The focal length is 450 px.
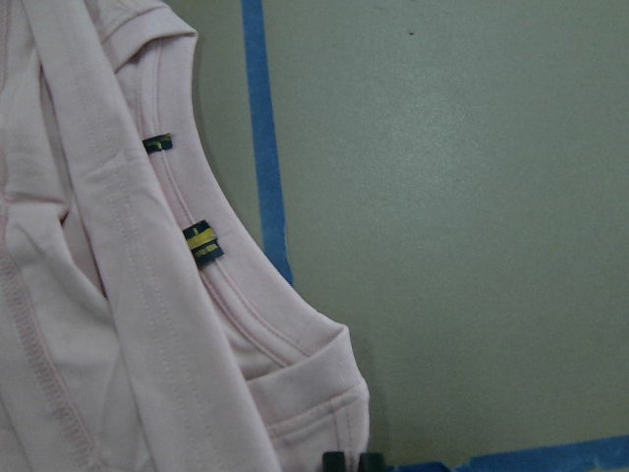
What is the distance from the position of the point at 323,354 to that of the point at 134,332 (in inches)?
2.68

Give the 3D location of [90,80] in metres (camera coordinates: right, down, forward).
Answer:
(-0.097, -0.067, 0.196)

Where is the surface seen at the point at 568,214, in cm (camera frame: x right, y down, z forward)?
(10.4, -0.8, 18.6)

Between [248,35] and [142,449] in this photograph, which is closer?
[142,449]

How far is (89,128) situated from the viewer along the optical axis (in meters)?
0.189

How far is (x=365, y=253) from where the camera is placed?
0.593 ft

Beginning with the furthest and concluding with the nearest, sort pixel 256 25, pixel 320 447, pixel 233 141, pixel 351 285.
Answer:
1. pixel 256 25
2. pixel 233 141
3. pixel 351 285
4. pixel 320 447

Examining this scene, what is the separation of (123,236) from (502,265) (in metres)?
0.148

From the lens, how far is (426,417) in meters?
0.159

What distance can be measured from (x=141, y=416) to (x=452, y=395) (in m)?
0.108

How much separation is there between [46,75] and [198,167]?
0.081 meters

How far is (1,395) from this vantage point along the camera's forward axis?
158mm

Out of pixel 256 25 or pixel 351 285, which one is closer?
pixel 351 285

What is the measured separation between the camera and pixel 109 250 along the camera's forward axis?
17.3 centimetres

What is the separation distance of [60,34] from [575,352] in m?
0.254

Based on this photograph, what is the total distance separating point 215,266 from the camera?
0.579 ft

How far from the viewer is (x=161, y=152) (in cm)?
19.4

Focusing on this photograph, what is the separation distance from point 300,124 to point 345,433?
12.6 cm

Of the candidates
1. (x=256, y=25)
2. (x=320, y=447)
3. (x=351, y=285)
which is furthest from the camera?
(x=256, y=25)

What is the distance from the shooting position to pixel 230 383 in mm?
154

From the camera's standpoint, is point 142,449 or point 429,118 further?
point 429,118

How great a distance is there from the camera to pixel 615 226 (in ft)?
0.606

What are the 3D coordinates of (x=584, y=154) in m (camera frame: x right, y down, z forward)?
(0.116, -0.034, 0.196)
